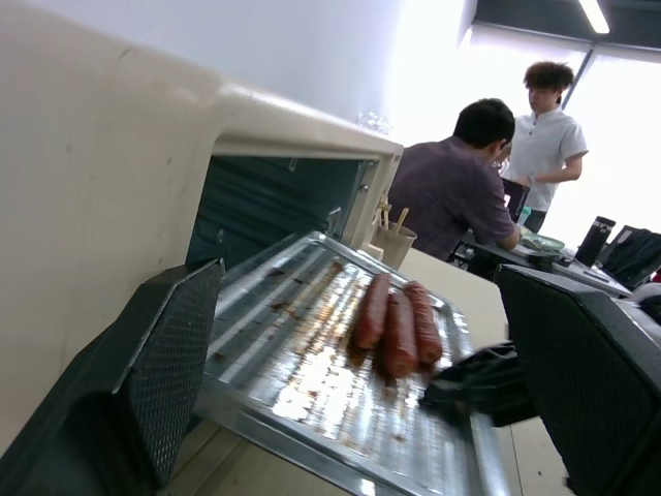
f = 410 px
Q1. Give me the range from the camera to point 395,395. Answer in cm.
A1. about 20.2 centimetres

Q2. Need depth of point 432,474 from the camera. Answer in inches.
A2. about 6.3 inches

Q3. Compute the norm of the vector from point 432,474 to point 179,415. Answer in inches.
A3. about 5.0 inches

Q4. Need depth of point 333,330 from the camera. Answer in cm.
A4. about 23.0 centimetres

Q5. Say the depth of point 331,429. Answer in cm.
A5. about 16.0 centimetres

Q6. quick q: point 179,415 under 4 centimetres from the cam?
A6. no

